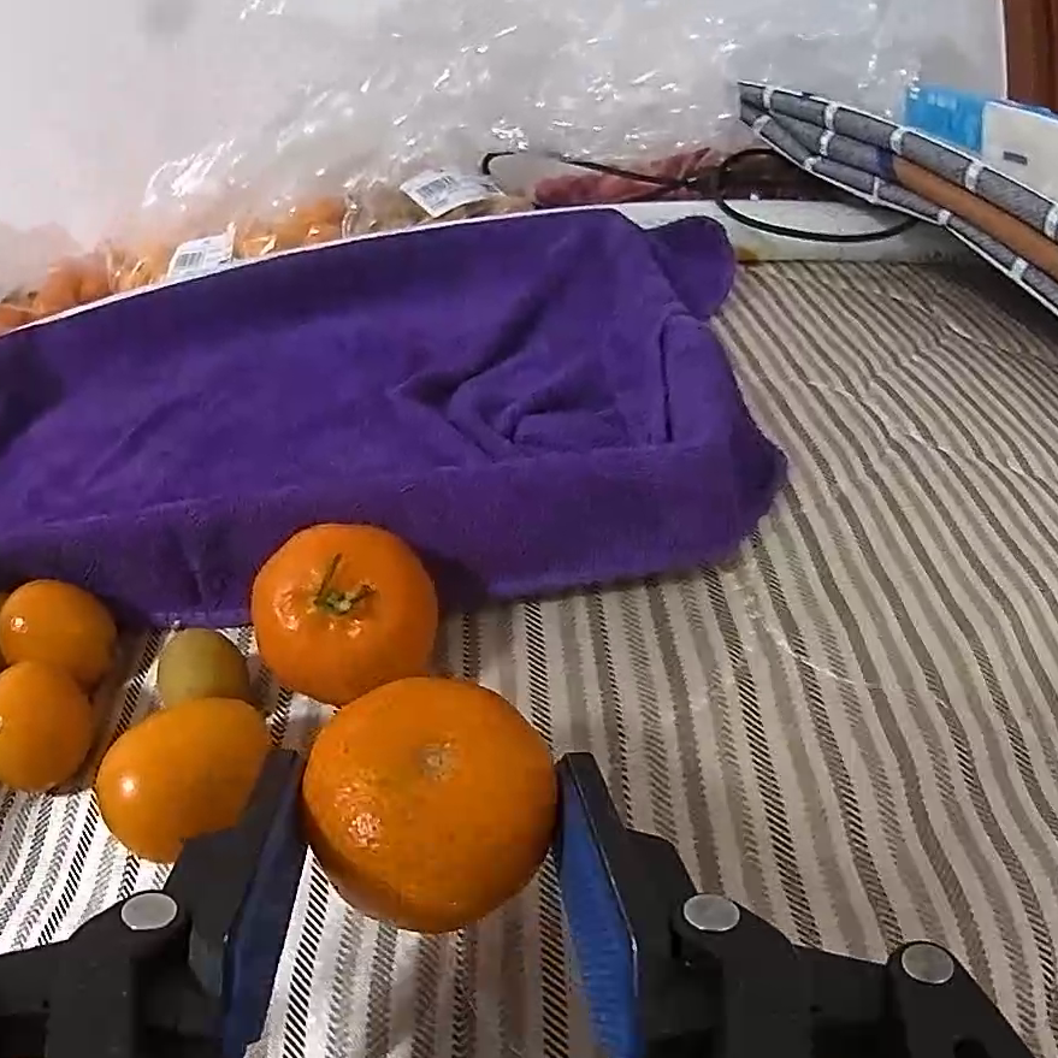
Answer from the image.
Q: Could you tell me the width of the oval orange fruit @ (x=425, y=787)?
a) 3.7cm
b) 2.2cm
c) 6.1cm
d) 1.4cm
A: a
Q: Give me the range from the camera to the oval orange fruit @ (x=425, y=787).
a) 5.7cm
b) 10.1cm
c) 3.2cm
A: b
